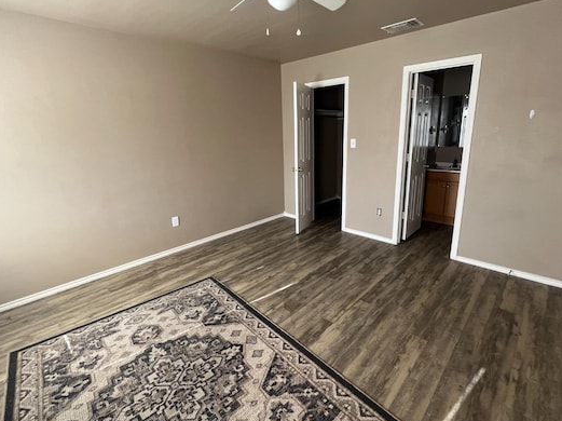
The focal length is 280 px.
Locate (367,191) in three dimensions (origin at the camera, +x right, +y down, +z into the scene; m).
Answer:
(1.22, -0.28, 3.85)

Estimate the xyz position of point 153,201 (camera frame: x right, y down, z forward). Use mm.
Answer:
(-1533, -125, 3413)

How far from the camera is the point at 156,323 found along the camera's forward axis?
7.80ft

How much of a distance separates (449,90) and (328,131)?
7.03 ft

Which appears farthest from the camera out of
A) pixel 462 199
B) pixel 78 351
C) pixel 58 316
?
pixel 462 199

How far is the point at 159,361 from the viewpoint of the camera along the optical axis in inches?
78.8

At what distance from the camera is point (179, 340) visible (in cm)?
218

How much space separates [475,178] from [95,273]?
422 centimetres

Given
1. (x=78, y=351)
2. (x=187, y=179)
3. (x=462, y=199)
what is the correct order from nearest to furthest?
1. (x=78, y=351)
2. (x=462, y=199)
3. (x=187, y=179)

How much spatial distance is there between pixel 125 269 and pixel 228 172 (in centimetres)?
177

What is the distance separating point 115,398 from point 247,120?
3.47 metres

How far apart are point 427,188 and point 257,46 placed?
3.30m

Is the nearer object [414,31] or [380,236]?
[414,31]

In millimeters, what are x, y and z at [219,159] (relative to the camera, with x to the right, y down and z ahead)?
(-858, -738, 3911)

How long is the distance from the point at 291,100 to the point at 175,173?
2.26m

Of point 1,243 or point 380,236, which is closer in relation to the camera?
point 1,243

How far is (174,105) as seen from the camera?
3.34m

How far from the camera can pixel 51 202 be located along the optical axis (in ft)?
8.99

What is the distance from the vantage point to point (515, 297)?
251cm

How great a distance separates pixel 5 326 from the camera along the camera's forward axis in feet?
8.06

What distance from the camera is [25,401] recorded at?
176cm

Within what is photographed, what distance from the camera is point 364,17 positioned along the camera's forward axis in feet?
8.32
